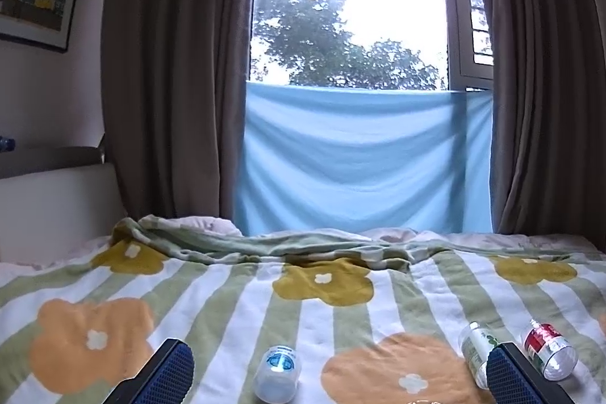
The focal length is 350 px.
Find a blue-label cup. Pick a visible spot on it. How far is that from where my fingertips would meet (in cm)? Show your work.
Where the fingertips would meet: pixel (341, 334), depth ~ 13.1 cm
Blue-label cup: pixel (276, 373), depth ~ 43.9 cm
Ahead = object depth - fingertip depth = 43.9 - 13.1 = 30.8 cm
Right of the fingertips ~ -8.7 cm
Down from the fingertips ~ 13.9 cm
Straight-line distance = sqrt(ahead**2 + right**2 + down**2) = sqrt(30.8**2 + (-8.7)**2 + 13.9**2) = 34.9 cm
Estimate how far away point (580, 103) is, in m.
1.142
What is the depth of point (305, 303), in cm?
74.6
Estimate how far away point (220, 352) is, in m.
0.561
